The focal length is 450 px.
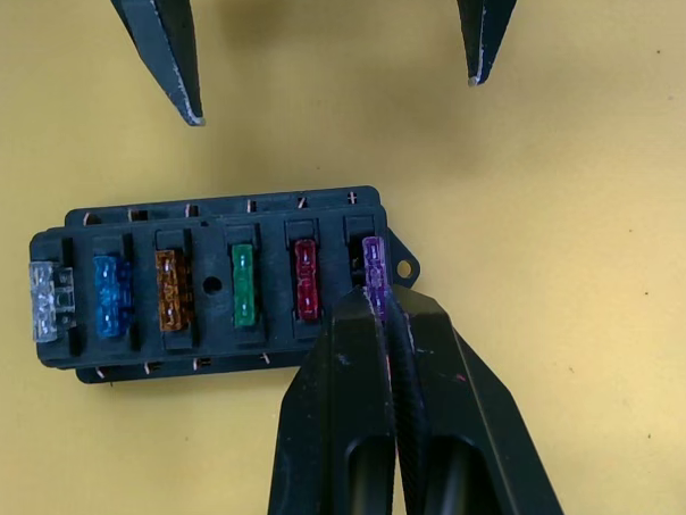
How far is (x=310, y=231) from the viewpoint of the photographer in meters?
0.115

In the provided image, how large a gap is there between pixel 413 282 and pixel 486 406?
0.073 metres

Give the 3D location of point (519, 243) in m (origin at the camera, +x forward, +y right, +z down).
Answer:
(0.143, 0.057, -0.004)

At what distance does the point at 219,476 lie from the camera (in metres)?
0.135

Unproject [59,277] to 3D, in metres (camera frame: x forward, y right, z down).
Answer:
(0.110, -0.071, 0.005)

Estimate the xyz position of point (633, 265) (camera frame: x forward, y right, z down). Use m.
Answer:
(0.144, 0.094, 0.003)

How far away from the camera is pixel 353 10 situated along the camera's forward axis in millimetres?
145

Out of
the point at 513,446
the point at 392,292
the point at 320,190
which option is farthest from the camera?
the point at 320,190

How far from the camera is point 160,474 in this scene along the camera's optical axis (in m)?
0.134

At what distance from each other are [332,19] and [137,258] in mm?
97

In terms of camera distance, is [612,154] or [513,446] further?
[612,154]

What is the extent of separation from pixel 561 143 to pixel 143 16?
0.127m

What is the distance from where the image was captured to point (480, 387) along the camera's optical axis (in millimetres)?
68

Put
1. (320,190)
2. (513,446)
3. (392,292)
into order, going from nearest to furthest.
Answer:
(513,446), (392,292), (320,190)

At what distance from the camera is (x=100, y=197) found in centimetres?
14.0

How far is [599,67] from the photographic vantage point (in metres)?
0.148

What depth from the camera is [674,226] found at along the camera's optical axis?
0.145m

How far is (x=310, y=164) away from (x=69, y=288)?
0.251 ft

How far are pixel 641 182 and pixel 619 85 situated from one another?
33mm

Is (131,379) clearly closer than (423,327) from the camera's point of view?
No

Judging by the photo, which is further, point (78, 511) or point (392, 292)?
point (78, 511)

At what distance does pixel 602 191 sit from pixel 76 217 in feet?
0.534

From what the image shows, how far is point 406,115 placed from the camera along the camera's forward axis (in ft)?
0.474
